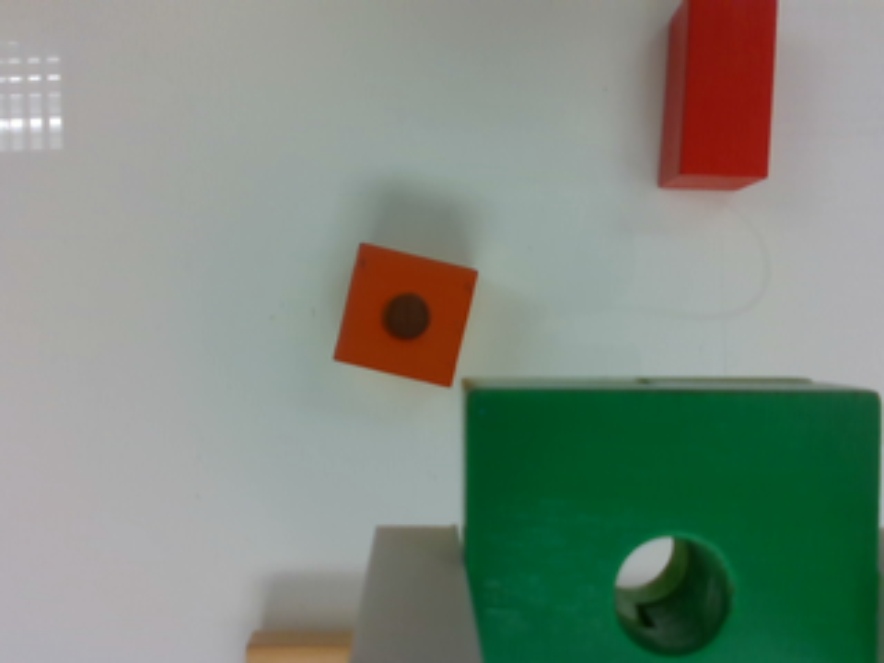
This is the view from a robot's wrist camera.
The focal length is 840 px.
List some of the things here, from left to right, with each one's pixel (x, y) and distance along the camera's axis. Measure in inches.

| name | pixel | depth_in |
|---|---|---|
| orange cube | [407, 316] | 10.3 |
| red block | [722, 53] | 10.4 |

